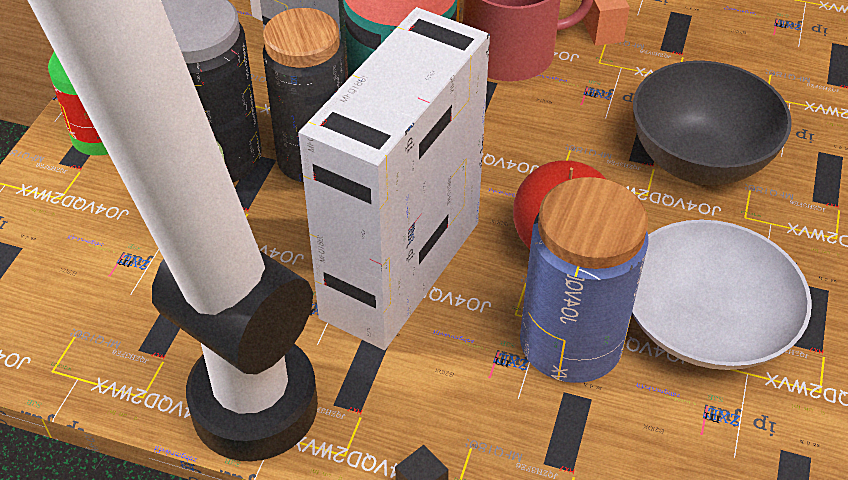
Seen from the camera, the jar near 299,76 lies at a depth of 846 mm.
In the real scene, point 297,389 and the jar near 299,76 are separated by 239 mm, point to point.
In camera coordinates, the bowl near 710,121 has a depth of 981 mm.
The depth of point 548,430 is 786 mm.
Point 103,320 lies at roughly 847 mm from the camera.
The depth of point 647,102 is 961 mm.
